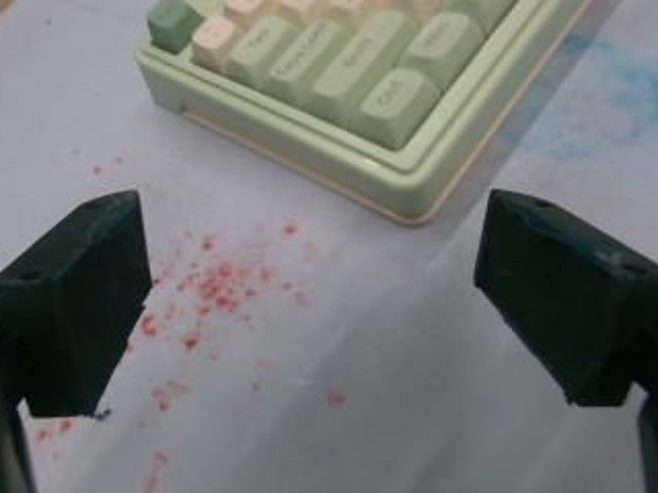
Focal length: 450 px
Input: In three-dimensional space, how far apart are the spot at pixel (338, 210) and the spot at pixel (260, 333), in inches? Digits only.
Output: 1.9
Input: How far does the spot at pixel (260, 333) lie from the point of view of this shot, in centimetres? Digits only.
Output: 13.9
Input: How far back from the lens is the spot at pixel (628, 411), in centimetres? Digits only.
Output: 10.5
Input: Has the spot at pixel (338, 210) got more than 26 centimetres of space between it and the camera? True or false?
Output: False
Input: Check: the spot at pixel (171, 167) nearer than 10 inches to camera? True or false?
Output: True
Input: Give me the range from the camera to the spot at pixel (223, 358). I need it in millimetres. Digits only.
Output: 139
